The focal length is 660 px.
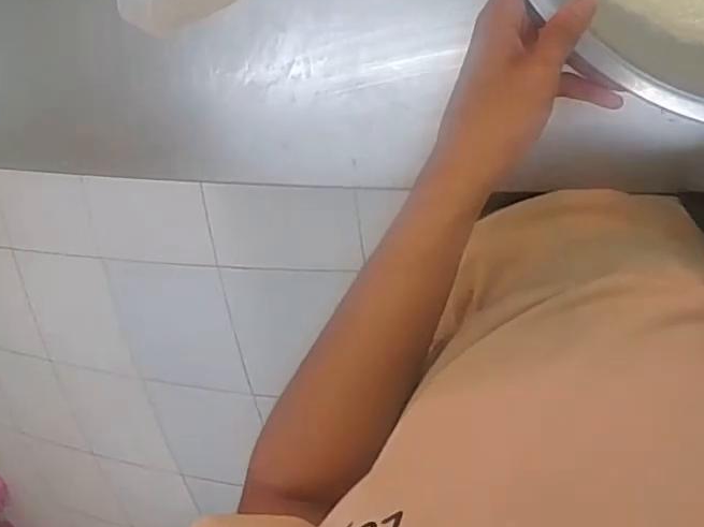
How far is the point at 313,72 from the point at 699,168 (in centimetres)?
36.6

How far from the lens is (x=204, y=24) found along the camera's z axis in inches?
21.78

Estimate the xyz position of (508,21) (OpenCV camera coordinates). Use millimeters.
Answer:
(84, -133, 339)

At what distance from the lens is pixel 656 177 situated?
21.96 inches

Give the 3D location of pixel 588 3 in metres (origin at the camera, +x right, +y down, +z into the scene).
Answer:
(0.128, -0.144, 0.328)

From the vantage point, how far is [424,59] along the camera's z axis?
1.663 feet

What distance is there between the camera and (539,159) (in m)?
0.58

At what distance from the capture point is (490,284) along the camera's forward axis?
45.0 centimetres

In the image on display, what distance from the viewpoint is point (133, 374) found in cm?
197.9

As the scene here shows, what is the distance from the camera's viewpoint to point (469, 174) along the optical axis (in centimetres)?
34.7

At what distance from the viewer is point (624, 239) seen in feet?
1.44

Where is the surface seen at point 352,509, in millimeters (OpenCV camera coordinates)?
(-6, 109, 281)

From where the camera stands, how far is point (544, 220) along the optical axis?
490 millimetres
